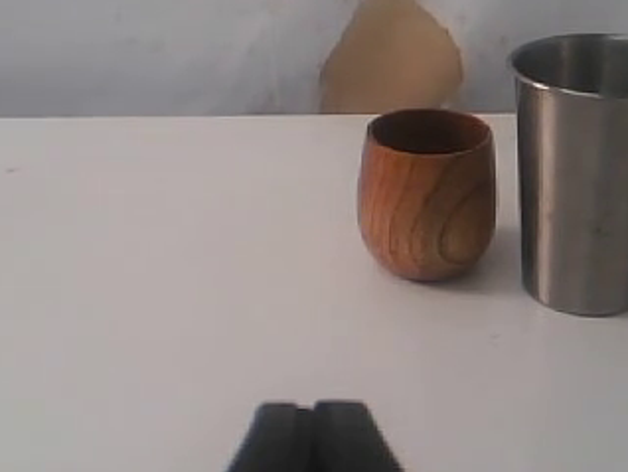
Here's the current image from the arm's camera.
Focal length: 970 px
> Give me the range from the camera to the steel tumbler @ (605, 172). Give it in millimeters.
approx. 434 mm
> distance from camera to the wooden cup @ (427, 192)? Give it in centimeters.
approx. 47.4 cm
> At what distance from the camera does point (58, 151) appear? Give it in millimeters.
approx. 677 mm
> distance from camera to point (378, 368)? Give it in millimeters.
approx. 448 mm
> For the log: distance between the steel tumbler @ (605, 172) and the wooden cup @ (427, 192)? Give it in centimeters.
approx. 8.4 cm
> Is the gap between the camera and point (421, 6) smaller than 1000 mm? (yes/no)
yes
